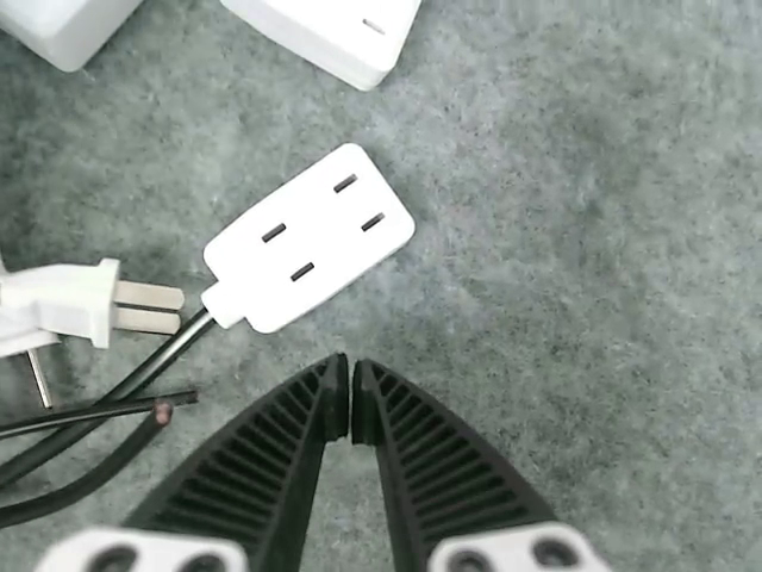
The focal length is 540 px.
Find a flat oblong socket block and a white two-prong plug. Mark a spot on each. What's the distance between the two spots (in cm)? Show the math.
Flat oblong socket block: at (310, 240), depth: about 14.0 cm
White two-prong plug: at (74, 306), depth: about 12.8 cm
Difference in the image plane: about 5.6 cm
Depth difference = 14.0 - 12.8 = 1.2 cm
Total distance = sqrt(difference in the image plane^2 + depth difference^2) = sqrt(5.6^2 + 1.2^2) = 5.7 cm
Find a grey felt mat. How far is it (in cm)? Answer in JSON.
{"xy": [572, 240], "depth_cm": 16.8}
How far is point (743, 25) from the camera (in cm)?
18.2
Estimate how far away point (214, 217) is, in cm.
15.3
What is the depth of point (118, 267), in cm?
13.6
